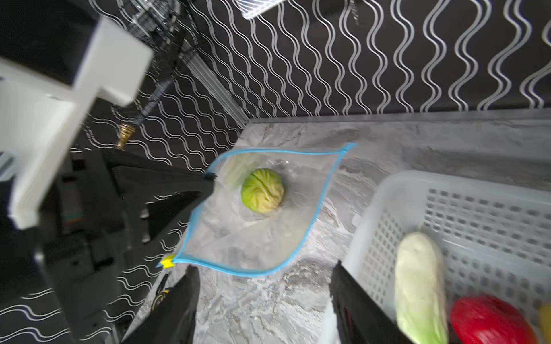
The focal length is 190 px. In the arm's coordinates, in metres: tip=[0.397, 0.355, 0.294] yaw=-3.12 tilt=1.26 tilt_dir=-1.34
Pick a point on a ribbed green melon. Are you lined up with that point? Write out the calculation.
Ribbed green melon: pixel (263, 193)
Going straight down, the gripper lands at: (366, 323)
Offset right in the picture ≈ -0.126 m
Offset up in the picture ≈ 0.207 m
Picture right, in the arm's axes = (cos(yaw), sin(yaw)) = (cos(-3.12), sin(-3.12)) = (-1.000, -0.022)
Picture up, in the arm's axes = (-sin(yaw), cos(yaw)) = (0.022, -1.000)
Move = offset right · picture right + offset up · picture up = -0.126 · (-1.000, -0.022) + 0.207 · (0.022, -1.000) = (0.131, -0.204) m
Goal = tip + move = (0.397, 0.355) + (0.131, -0.204) = (0.528, 0.151) m
Length of the move = √(0.131² + (-0.204)²) = 0.242 m
Lined up (within 0.02 m)? 0.242 ≥ 0.02, so no
